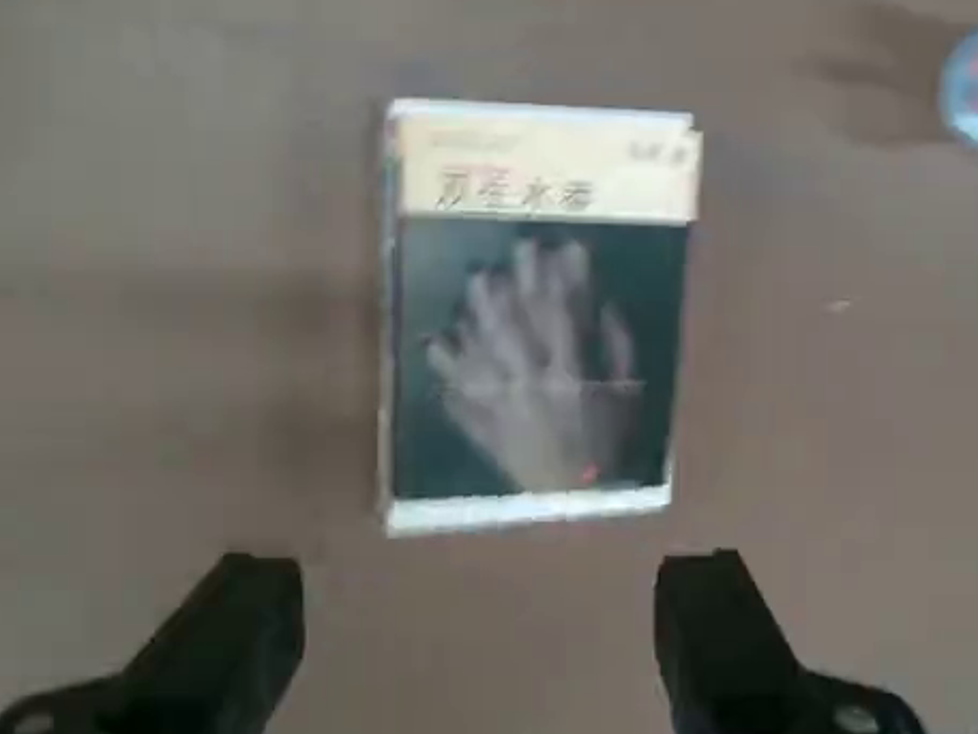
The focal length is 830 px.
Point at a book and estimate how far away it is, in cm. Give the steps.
Position in the image: (535, 245)
Endpoints: (531, 520), (543, 108)
Size in the image = sqrt((543 - 531)^2 + (520 - 108)^2) = 412 px
Real size: about 23.6 cm
Distance from the camera = focal length * real size / size in the image = 830 * 23.6 / 412 = 47.5 cm
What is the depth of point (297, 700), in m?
0.515
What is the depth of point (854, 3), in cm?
54.2
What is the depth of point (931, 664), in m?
0.670
